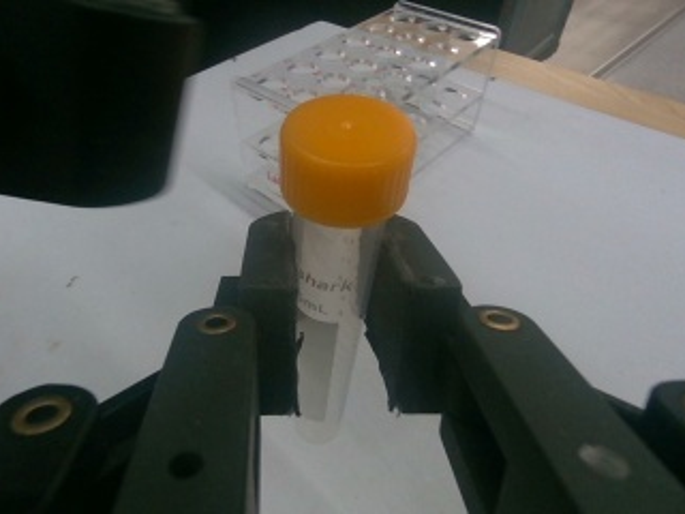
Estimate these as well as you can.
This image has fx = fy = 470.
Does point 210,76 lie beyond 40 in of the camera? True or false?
false

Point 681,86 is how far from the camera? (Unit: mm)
About 1844 mm.

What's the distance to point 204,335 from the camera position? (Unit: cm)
6.6 cm.

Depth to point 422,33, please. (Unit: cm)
30.0 cm from the camera.

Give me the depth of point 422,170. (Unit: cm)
I'd say 31.6 cm.

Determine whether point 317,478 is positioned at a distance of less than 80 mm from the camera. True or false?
false

